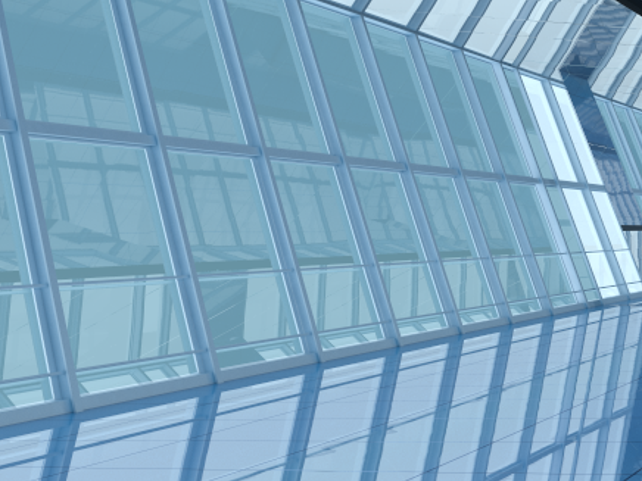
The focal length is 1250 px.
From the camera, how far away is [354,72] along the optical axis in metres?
40.1

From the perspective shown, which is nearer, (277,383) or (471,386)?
(471,386)

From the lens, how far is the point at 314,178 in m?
38.8

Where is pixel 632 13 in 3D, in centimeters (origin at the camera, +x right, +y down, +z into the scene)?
(360, -253, 1420)

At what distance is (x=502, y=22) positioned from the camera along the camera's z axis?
16.9 meters

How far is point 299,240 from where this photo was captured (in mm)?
38589

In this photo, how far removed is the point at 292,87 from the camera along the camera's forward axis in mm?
40393

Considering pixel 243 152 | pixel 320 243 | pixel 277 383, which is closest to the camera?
pixel 277 383

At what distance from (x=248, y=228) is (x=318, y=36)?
652 centimetres

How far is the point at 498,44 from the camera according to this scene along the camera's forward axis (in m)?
20.1

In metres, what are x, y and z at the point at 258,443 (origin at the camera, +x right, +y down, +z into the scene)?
(-0.35, 1.11, 7.94)

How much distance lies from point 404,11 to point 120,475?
11.0 m

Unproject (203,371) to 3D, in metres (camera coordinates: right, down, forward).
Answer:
(-1.04, 1.10, 12.27)

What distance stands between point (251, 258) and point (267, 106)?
472 centimetres

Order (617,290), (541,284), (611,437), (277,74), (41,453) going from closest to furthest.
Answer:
1. (611,437)
2. (41,453)
3. (541,284)
4. (617,290)
5. (277,74)

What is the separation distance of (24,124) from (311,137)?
2864cm

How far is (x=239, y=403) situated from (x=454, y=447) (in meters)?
3.32

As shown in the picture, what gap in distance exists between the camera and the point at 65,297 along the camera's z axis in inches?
1766

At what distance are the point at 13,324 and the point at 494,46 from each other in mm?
29490

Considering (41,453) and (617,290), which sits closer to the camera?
(41,453)

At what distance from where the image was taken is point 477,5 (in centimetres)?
1532

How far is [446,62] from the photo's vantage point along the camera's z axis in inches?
1624

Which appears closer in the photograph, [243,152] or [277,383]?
[277,383]
